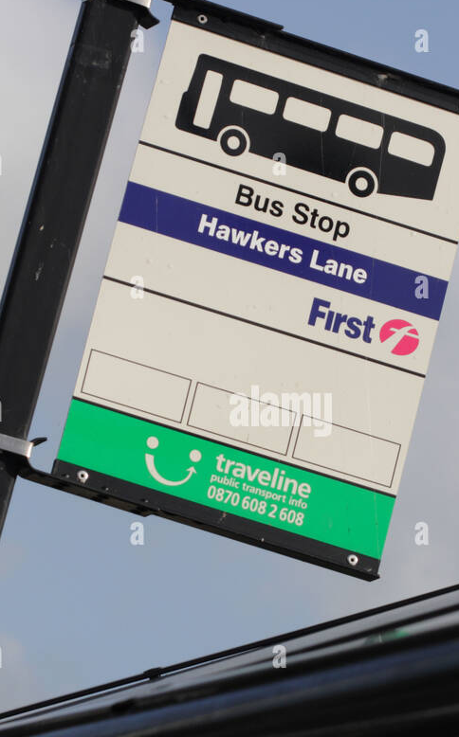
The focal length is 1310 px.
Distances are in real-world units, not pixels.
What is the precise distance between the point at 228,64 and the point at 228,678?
5070 mm

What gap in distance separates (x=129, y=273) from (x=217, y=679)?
4.66 metres

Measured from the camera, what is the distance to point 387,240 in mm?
7069

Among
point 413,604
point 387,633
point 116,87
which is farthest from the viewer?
point 116,87

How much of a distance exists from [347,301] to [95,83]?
1.70 m

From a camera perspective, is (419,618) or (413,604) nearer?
(419,618)

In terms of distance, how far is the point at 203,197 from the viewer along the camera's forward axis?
6874 mm

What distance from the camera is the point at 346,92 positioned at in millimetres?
7063

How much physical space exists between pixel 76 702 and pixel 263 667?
196 centimetres

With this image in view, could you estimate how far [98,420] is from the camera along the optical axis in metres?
6.64

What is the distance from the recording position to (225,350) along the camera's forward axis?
22.5 ft

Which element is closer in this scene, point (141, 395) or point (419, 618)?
point (419, 618)

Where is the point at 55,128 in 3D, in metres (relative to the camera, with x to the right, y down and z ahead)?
(-0.82, -1.14, 6.35)

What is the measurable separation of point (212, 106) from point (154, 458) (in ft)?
6.06

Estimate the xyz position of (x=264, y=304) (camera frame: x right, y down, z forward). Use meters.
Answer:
(0.18, -0.34, 6.92)

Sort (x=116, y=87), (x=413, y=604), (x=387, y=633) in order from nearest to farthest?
(x=387, y=633) → (x=413, y=604) → (x=116, y=87)

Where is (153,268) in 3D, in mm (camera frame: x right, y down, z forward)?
(-396, -518, 6879)

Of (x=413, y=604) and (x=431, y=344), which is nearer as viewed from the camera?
(x=413, y=604)

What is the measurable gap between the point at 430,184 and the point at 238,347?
4.52ft

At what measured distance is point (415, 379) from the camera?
23.0 ft

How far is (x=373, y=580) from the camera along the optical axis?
6.83m

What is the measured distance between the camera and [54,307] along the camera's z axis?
617 cm

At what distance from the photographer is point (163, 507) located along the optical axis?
660 centimetres
